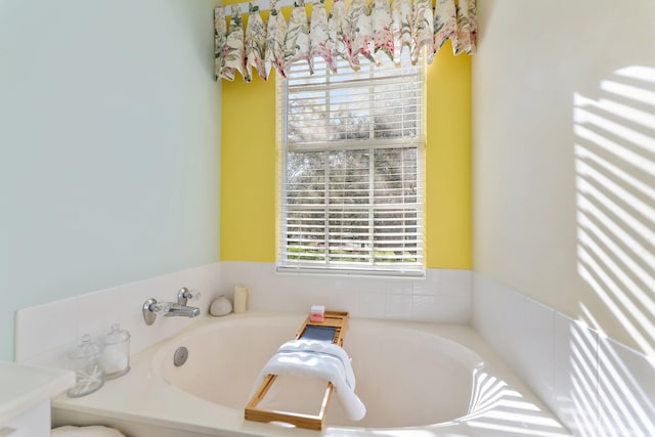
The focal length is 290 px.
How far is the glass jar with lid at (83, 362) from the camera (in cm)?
106.2
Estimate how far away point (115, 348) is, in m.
1.133
